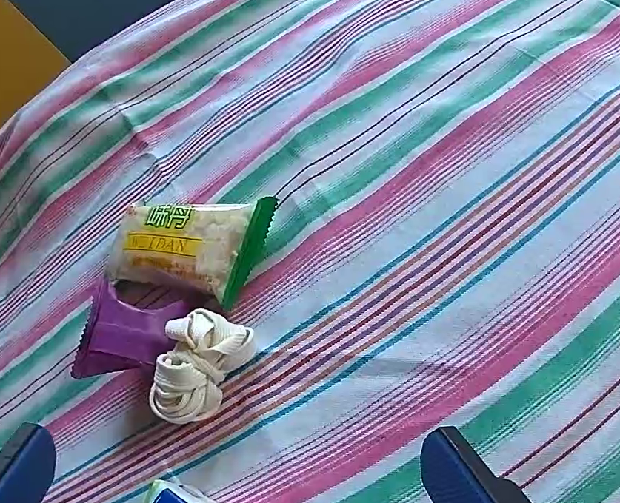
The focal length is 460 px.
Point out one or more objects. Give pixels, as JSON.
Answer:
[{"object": "knotted white cord", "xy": [199, 366]}]

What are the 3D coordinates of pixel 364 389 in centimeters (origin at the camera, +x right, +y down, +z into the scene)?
(2.3, 5.6, 17.9)

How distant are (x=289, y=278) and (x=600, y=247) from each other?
148 millimetres

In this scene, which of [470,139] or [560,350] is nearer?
[560,350]

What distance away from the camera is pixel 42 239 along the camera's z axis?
0.33 m

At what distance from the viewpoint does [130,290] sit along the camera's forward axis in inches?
10.42

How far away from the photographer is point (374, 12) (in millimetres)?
300

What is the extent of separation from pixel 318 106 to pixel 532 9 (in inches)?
6.65

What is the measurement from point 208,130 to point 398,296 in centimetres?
18.7

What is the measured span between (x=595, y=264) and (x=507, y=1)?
20.5 cm

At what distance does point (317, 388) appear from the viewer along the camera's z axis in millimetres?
188

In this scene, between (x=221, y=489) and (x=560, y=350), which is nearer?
(x=560, y=350)

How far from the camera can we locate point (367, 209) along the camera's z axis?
225mm

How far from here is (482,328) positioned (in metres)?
0.17

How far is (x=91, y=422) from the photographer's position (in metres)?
0.23

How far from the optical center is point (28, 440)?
8.4cm

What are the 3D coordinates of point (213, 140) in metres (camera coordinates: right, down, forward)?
(-0.063, -0.076, 0.297)

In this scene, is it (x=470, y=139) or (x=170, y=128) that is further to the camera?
(x=170, y=128)
